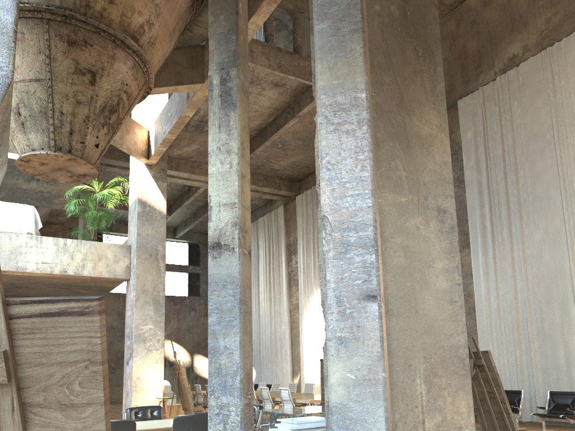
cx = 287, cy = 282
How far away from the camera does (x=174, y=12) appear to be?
5.75m

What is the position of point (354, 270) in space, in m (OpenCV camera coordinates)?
(0.39, -0.07, 2.87)

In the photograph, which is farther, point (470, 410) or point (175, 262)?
point (175, 262)

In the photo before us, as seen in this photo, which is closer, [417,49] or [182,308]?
[417,49]

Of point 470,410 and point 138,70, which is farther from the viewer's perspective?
point 138,70

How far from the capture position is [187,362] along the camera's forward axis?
27210 millimetres

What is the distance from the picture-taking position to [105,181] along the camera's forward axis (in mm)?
20638

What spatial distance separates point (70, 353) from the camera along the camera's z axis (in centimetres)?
73

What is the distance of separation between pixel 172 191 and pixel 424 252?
1930 centimetres

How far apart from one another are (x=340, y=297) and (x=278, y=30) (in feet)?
58.4

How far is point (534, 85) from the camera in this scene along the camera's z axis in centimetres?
1180

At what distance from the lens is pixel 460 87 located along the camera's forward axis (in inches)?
550

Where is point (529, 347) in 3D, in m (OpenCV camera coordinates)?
(5.63, 1.51, 11.50)

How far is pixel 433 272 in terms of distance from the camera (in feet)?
13.7

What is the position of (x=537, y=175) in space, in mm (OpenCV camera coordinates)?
(5858, -2508, 11582)

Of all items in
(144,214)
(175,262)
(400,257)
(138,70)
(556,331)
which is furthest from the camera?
(175,262)

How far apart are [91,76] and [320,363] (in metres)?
4.12

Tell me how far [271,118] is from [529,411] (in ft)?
36.7

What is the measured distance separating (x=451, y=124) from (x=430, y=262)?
11.4m

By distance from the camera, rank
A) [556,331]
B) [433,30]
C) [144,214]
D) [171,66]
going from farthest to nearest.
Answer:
[556,331] > [144,214] > [171,66] > [433,30]

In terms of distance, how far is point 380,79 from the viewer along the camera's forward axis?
4.23 meters

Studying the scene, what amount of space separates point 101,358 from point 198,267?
28162 millimetres

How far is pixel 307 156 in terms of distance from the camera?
737 inches
